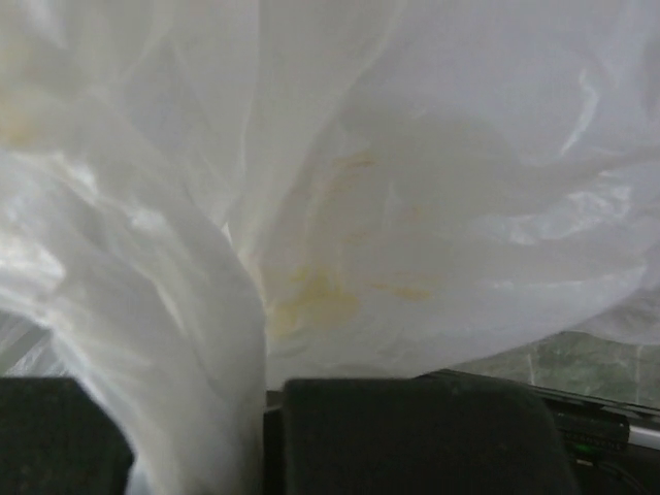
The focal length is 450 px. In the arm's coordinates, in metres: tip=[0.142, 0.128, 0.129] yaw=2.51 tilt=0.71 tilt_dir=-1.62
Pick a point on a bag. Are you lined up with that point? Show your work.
Bag: pixel (358, 188)
Spot straight below the gripper: (364, 227)
Gap right in the image ~ -0.006 m
Gap up in the image ~ 0.020 m
Image right, in the arm's axes = (cos(yaw), sin(yaw)) = (cos(2.51), sin(2.51)) = (-0.807, 0.590)
Image up, in the arm's axes = (-sin(yaw), cos(yaw)) = (-0.590, -0.807)
Move = gap right * image right + gap up * image up = -0.006 * (-0.807, 0.590) + 0.020 * (-0.590, -0.807) = (-0.007, -0.020) m
Goal = tip + move = (0.142, 0.128) + (-0.007, -0.020) = (0.135, 0.108) m
Distance to move = sqrt((-0.007)**2 + (-0.020)**2) = 0.021 m
Lined up (within 0.02 m)? 0.021 >= 0.02, so no
